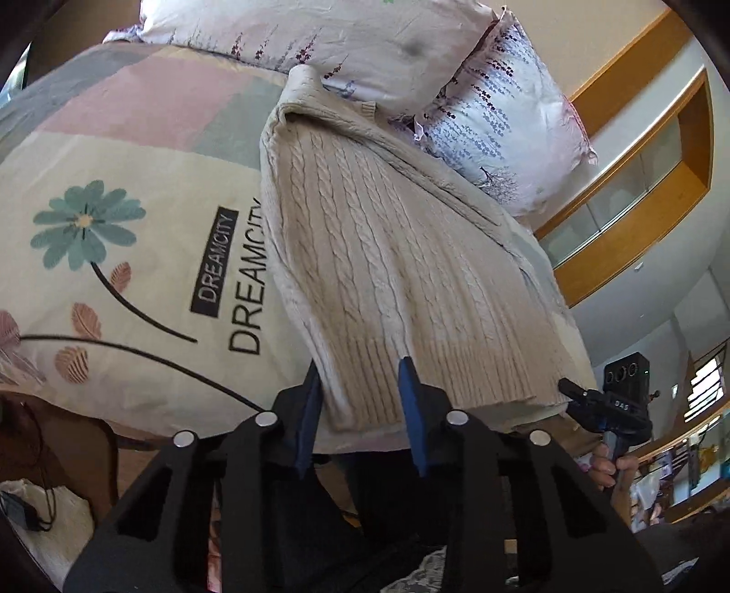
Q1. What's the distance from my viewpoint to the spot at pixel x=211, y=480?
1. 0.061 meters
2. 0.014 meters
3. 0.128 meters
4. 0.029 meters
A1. 1. 0.061 meters

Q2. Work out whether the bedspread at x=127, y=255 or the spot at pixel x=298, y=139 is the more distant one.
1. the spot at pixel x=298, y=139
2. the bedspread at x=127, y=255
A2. 1. the spot at pixel x=298, y=139

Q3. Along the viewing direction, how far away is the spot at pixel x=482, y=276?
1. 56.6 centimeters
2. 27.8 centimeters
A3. 2. 27.8 centimeters

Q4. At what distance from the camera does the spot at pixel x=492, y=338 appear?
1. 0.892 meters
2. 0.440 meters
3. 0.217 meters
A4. 3. 0.217 meters

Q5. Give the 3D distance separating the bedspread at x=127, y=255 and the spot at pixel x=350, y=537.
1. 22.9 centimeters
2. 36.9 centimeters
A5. 2. 36.9 centimeters

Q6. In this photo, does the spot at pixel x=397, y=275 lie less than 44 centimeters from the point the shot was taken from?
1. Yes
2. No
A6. 1. Yes

